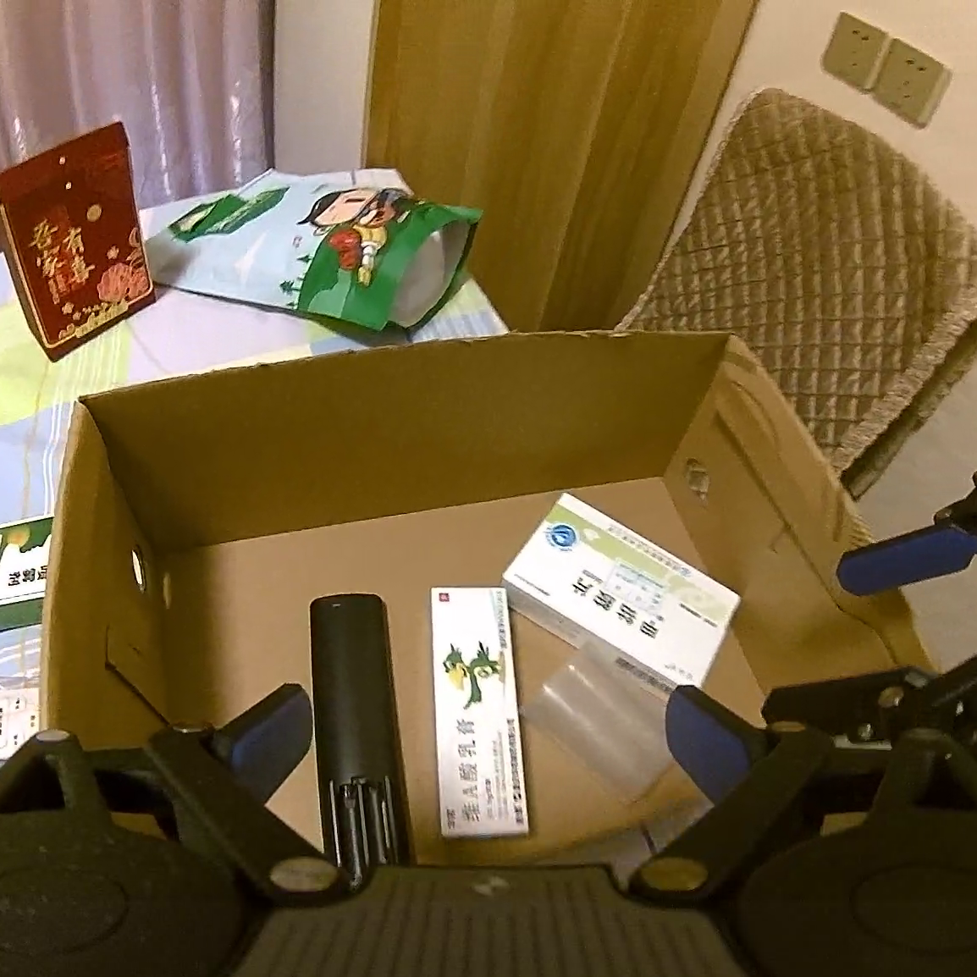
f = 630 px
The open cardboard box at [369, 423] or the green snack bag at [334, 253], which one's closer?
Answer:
The open cardboard box.
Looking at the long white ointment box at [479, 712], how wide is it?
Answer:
Roughly 3.9 cm.
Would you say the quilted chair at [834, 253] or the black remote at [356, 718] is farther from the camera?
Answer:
The quilted chair.
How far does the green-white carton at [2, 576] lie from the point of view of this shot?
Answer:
Roughly 27.5 cm.
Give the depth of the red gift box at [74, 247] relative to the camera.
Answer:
Roughly 34.7 cm.
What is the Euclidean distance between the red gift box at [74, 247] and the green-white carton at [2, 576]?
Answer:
Roughly 24.5 cm.
